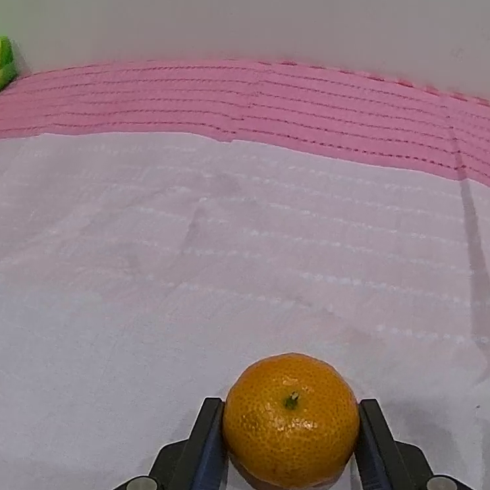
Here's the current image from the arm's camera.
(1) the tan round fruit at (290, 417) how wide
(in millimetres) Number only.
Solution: 36
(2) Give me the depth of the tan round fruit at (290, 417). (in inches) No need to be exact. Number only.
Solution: 4
